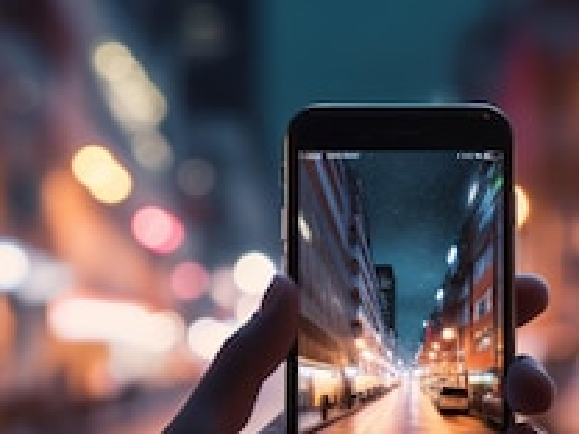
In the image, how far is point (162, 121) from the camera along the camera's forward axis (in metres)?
79.5

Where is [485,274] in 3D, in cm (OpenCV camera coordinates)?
(37, 11, 258)

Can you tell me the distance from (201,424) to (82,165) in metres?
4.03

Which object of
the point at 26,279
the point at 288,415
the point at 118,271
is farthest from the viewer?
the point at 118,271

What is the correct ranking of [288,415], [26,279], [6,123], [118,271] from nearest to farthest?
[288,415], [26,279], [118,271], [6,123]

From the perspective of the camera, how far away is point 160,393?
474cm

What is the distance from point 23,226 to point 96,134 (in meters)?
19.3

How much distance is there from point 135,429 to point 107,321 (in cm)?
288

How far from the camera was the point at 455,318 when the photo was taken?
2.60 meters

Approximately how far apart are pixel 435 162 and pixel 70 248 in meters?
14.6

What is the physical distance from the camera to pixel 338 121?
2.67 m

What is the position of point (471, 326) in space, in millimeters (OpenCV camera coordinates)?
(349, 210, 2576)

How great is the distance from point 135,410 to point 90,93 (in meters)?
47.9

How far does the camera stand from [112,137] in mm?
56956

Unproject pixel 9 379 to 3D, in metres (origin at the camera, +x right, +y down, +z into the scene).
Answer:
(-2.45, 1.44, 12.09)

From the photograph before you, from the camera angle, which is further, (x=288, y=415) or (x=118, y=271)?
(x=118, y=271)

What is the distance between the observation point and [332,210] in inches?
105

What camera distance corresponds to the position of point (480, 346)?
255 centimetres

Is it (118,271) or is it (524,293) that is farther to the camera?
(118,271)

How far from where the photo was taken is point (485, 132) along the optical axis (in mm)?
2633

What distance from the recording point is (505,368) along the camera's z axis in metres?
2.45

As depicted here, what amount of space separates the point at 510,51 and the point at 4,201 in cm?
3724
